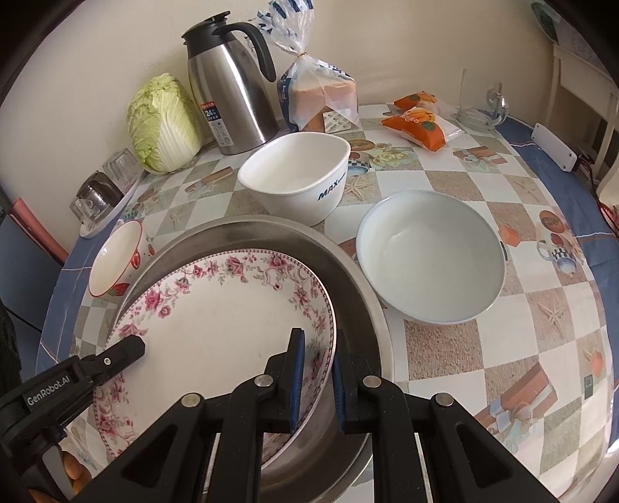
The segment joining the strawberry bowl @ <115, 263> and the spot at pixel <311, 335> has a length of 12 inches.
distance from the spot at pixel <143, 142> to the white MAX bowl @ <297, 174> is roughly 13 inches
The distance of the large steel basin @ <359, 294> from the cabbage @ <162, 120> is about 17 inches.
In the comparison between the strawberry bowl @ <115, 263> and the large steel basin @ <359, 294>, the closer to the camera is the large steel basin.
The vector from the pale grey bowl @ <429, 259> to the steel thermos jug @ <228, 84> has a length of 15 inches.
